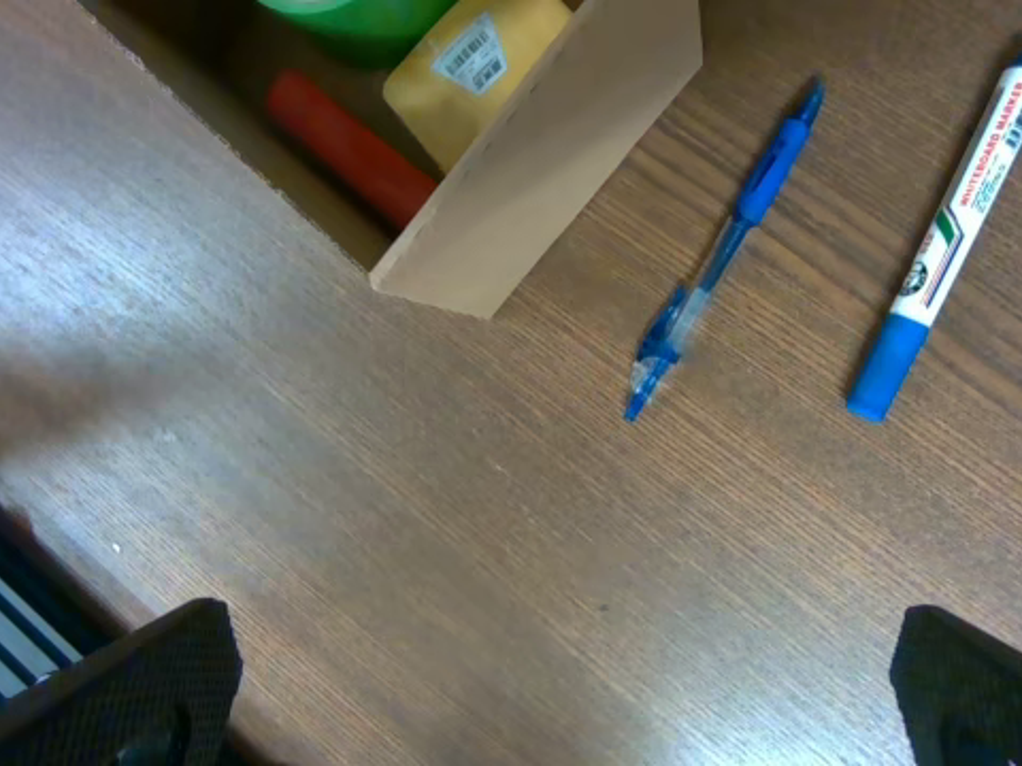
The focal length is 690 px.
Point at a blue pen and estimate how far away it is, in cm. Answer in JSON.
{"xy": [667, 339], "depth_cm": 26.9}
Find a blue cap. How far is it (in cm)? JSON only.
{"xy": [903, 332], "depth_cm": 24.5}
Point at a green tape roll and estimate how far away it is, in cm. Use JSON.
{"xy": [369, 30], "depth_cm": 26.9}
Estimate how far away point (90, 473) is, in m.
0.342
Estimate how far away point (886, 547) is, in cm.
25.8
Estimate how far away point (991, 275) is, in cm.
25.0
